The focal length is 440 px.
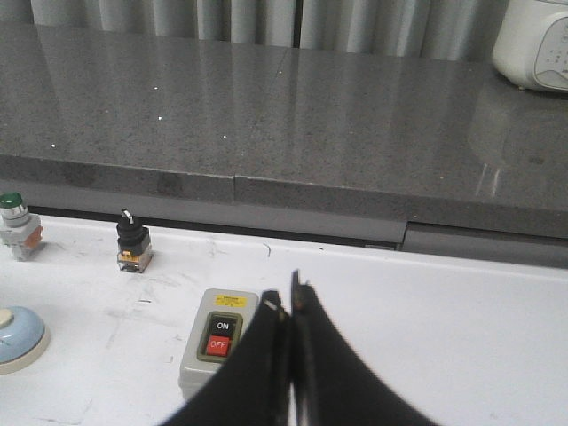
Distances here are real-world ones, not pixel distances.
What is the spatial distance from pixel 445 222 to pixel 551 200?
0.126 metres

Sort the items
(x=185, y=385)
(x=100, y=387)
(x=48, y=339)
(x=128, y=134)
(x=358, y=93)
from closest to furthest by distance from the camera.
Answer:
(x=185, y=385) < (x=100, y=387) < (x=48, y=339) < (x=128, y=134) < (x=358, y=93)

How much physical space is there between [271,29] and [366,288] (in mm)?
756

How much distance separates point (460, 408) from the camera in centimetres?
39.9

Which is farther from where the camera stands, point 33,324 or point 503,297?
point 503,297

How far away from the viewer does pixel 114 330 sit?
45.0cm

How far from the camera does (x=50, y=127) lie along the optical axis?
0.615 m

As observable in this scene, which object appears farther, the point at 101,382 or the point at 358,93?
the point at 358,93

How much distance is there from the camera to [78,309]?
18.50 inches

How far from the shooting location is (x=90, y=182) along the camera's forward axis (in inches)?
21.97

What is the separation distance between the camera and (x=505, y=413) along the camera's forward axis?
398 mm

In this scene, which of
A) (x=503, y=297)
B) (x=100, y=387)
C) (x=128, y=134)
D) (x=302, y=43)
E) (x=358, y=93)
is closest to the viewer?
(x=100, y=387)

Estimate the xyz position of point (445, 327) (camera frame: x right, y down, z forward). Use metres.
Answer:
(0.177, 0.135, 0.476)

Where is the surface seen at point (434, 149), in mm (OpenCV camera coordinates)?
(219, -76, 626)

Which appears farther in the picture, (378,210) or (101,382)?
(378,210)

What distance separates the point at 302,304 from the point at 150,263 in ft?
1.537

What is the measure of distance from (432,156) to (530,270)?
0.624 ft

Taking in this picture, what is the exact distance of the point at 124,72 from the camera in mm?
821

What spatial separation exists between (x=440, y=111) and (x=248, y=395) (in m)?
0.758

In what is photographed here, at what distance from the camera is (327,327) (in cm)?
8.9

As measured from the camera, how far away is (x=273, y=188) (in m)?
0.536

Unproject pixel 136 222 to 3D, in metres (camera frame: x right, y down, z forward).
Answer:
(-0.164, 0.022, 0.496)

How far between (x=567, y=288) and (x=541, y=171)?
6.07 inches
